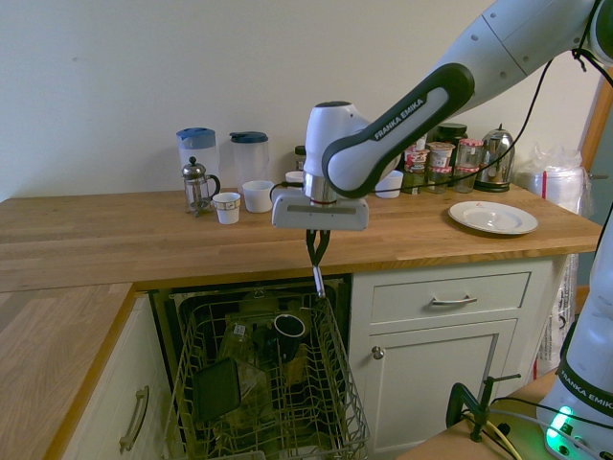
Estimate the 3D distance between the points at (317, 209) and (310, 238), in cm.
7.0
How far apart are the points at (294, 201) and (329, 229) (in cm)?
10.0
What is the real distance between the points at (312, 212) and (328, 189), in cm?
7.1
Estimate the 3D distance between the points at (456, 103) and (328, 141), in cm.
23.4
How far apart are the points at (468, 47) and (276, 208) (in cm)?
42.9
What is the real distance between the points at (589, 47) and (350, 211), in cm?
44.8
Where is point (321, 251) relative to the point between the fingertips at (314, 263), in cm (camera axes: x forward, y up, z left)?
-2.6, 2.7, -1.4
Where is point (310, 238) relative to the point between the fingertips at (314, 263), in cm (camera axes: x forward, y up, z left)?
-4.3, 5.7, 0.9
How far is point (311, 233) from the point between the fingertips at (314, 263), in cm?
8.3
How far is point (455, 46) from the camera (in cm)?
53.5
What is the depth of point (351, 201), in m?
0.764
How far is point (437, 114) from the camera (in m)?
0.532
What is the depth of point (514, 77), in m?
0.526
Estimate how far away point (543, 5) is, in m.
0.470
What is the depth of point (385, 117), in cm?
56.0
